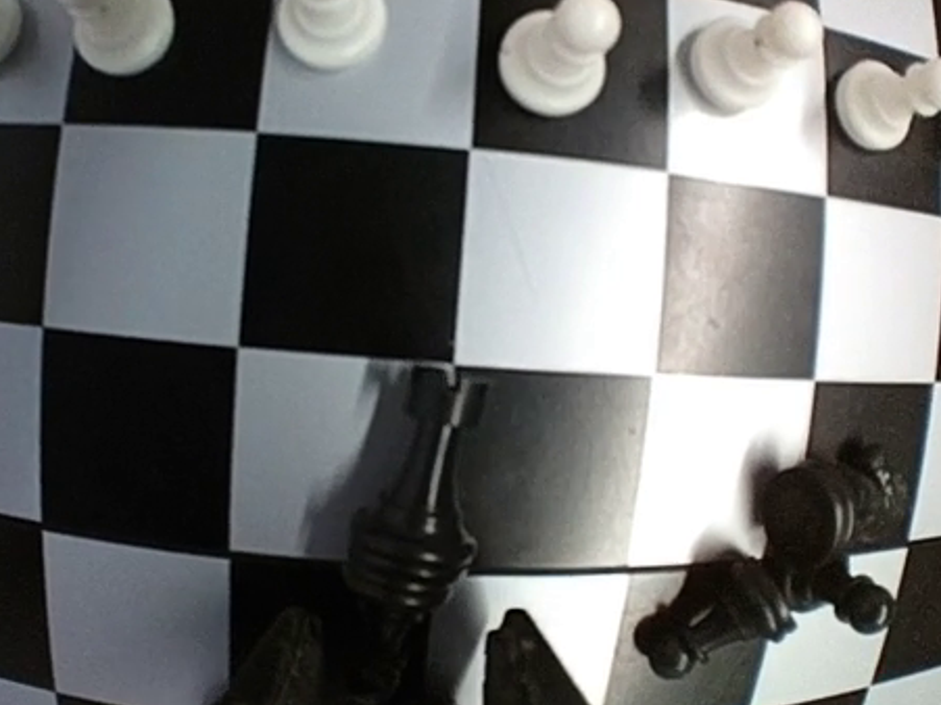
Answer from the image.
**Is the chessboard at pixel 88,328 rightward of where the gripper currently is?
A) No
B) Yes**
A) No

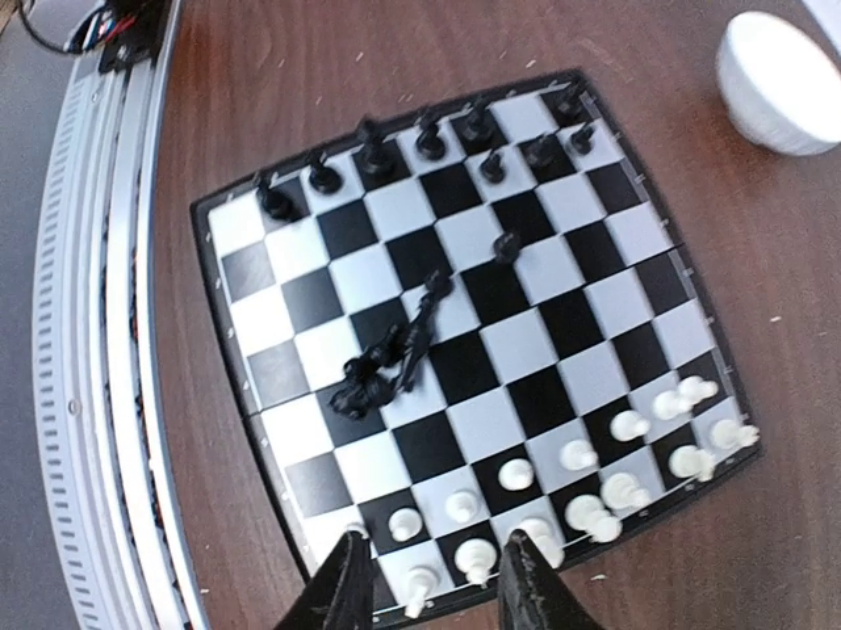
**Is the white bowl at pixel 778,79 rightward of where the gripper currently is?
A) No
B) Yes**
B) Yes

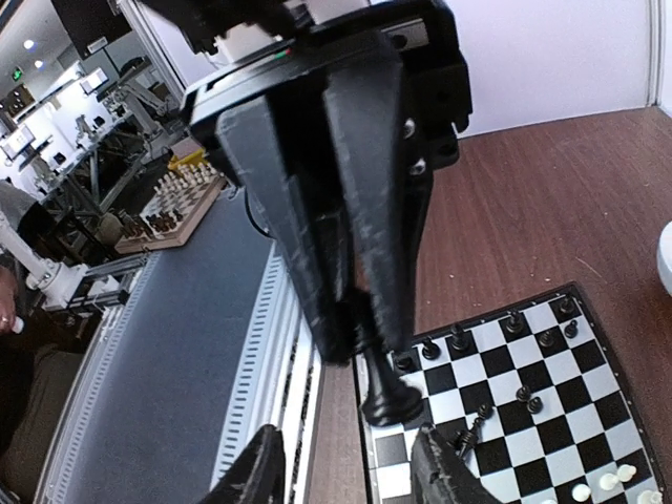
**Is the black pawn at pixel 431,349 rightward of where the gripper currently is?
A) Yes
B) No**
A) Yes

